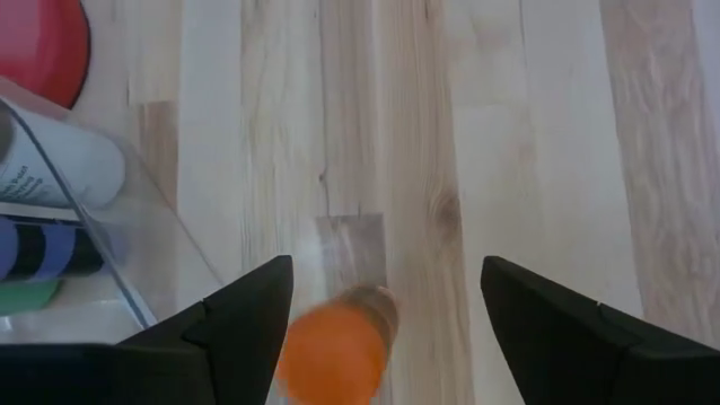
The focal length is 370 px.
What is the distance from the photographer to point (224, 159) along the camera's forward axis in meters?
0.23

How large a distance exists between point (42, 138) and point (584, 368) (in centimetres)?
24.4

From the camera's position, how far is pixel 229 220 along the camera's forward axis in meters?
0.23

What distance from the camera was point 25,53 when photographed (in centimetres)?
23.5

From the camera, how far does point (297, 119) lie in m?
0.23

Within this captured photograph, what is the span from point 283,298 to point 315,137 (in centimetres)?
14.8

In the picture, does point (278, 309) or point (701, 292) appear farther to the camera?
point (701, 292)

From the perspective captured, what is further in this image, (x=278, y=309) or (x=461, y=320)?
(x=461, y=320)

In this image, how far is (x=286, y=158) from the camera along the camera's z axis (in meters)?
0.23

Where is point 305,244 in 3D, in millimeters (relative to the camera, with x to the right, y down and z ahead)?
(-33, 25, 218)

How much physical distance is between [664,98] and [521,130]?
0.08 metres

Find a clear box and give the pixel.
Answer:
(133,254)

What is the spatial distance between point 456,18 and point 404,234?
5.28 inches

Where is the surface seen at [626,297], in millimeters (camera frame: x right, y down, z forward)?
(139, 49, 187)

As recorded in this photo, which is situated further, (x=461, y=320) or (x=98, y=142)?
(x=98, y=142)

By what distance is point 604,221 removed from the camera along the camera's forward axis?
0.19 meters

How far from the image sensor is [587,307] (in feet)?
0.24

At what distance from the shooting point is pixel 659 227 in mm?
188
